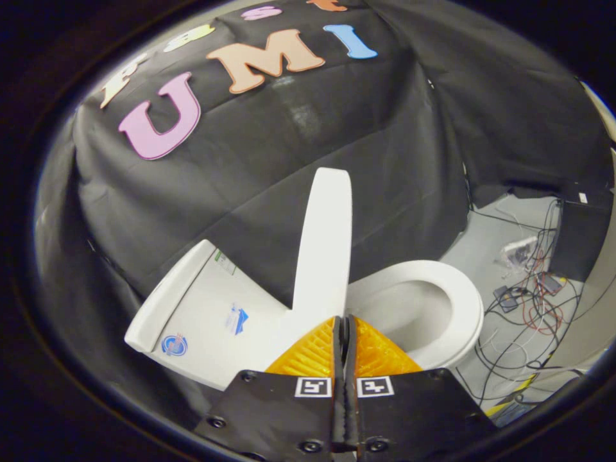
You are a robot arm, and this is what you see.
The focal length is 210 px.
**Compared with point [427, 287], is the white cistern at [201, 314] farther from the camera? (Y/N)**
N

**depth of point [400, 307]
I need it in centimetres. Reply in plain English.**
Point [400, 307] sits 45.3cm from the camera.

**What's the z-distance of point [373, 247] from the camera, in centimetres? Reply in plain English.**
The estimated depth of point [373, 247] from the camera is 79.6cm.

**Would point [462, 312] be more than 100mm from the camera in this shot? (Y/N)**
Y

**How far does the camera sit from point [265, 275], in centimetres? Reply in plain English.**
The estimated depth of point [265, 275] from the camera is 72.2cm.

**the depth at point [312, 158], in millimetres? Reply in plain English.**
The distance from the camera to point [312, 158] is 666mm.

